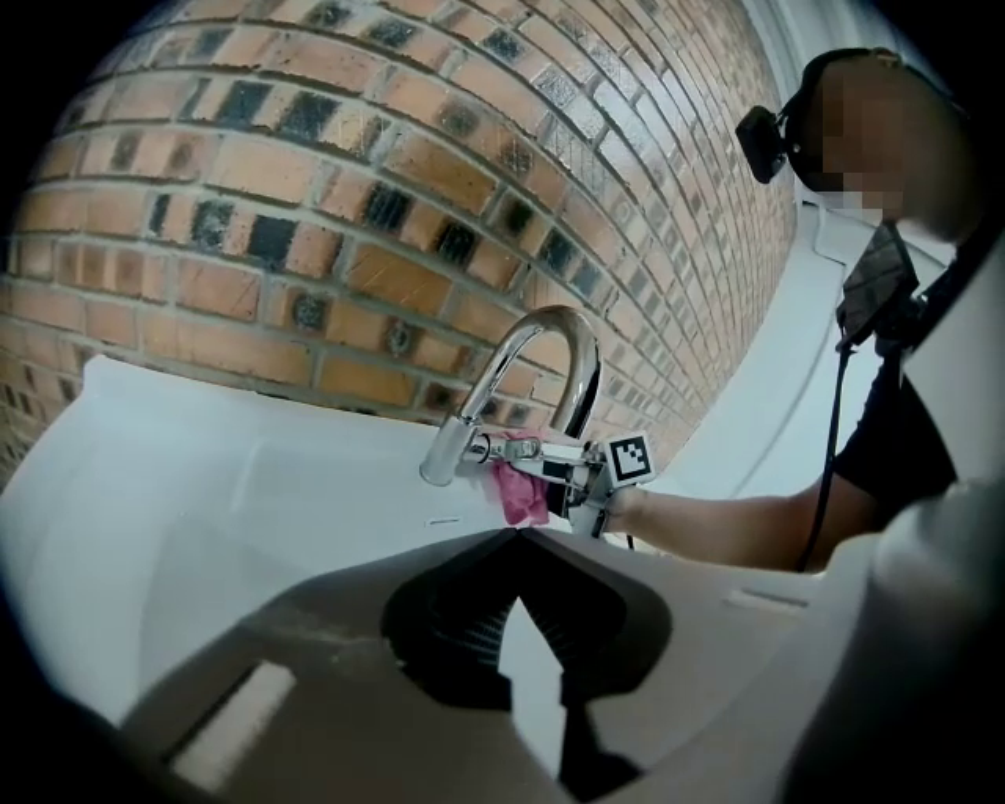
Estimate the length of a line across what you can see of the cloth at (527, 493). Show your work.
Real size ≈ 6.3 cm
Opposite edges: (500, 493), (545, 493)
Apparent size = 545 - 500 = 45 px
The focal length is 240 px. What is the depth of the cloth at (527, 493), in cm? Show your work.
Depth = focal length × real size / apparent size = 240 × 6.3 / 45 = 33.6 cm
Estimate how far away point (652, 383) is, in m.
0.578
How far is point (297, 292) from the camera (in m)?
0.177
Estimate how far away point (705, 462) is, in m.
1.018
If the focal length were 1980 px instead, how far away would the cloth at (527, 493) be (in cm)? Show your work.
Depth = focal length × real size / apparent size = 1980 × 6.3 / 45 = 277.2 cm
